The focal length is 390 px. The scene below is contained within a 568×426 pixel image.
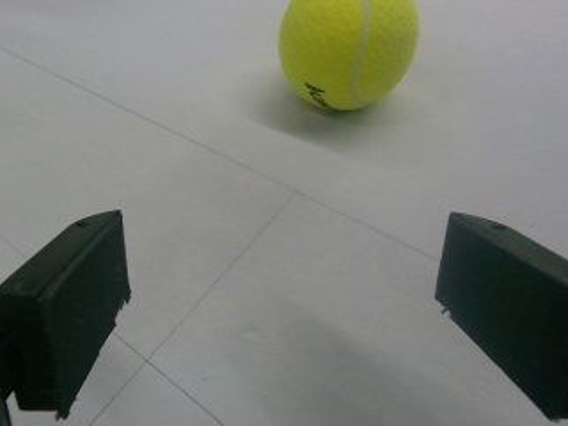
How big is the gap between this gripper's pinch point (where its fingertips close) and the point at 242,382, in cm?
4.9

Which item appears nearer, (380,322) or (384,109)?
(380,322)

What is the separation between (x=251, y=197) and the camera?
0.171m

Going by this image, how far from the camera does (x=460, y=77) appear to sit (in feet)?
0.805

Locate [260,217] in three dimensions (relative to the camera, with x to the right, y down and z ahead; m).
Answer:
(-0.010, 0.002, 0.164)

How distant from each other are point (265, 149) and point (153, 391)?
0.119 m

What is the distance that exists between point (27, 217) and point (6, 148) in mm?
54

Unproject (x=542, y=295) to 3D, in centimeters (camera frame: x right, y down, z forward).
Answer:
(4.5, 1.4, 7.1)

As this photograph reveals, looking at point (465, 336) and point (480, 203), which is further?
point (480, 203)

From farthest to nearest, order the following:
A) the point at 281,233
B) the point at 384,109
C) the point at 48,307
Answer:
the point at 384,109 → the point at 281,233 → the point at 48,307

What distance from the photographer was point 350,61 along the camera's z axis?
17.2cm

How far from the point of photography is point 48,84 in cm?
22.1

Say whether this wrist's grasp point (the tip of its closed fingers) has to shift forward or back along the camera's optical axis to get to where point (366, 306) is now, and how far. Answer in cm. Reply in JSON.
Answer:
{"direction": "forward", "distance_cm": 2.8}

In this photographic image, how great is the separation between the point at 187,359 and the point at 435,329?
0.277 feet

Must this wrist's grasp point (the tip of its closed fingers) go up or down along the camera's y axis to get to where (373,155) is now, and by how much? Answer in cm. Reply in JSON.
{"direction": "up", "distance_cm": 3.5}

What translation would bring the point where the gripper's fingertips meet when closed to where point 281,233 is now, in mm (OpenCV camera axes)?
(1, 2, 47)

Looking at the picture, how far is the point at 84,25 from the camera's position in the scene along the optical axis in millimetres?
273

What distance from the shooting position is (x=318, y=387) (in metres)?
0.121

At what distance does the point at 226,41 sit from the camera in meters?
0.263

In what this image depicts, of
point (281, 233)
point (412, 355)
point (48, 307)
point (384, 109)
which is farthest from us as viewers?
point (384, 109)

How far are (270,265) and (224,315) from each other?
2.7cm

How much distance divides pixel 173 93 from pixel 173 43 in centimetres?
6.2

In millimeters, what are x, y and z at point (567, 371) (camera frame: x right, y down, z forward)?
(46, 26, 67)

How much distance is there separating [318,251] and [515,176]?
0.105 metres

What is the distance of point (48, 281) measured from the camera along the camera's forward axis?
6.2 centimetres

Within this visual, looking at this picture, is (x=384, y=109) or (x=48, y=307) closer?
(x=48, y=307)

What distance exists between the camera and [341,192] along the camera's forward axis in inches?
6.93
